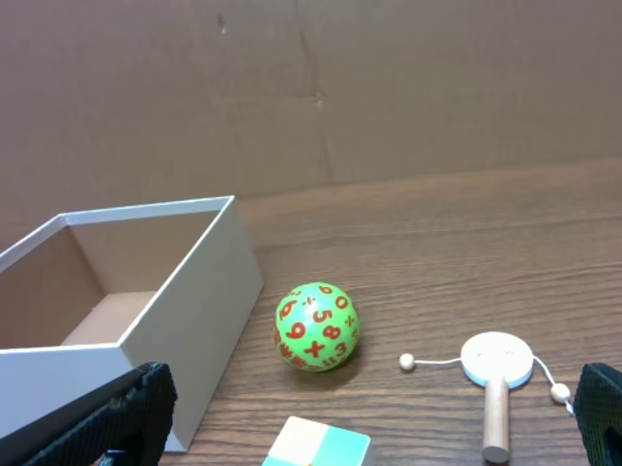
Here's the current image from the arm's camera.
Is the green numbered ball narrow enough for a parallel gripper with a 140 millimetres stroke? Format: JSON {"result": true}
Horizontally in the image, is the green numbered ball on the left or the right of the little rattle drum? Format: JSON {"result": "left"}
